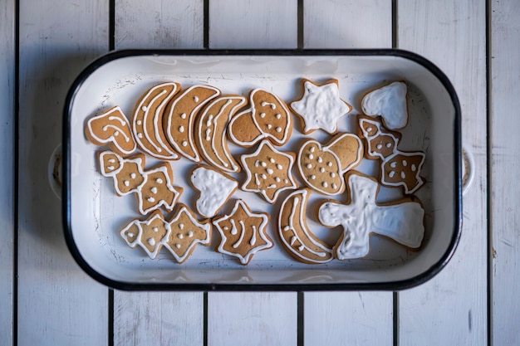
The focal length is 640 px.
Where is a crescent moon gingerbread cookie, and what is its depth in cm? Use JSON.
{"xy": [154, 121], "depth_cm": 58.3}
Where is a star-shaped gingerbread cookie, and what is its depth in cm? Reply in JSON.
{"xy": [320, 106], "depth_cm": 58.0}
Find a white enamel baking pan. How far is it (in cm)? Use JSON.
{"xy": [285, 83], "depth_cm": 58.9}
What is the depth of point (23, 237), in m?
0.594
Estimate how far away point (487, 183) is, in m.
0.595
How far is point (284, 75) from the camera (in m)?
0.586
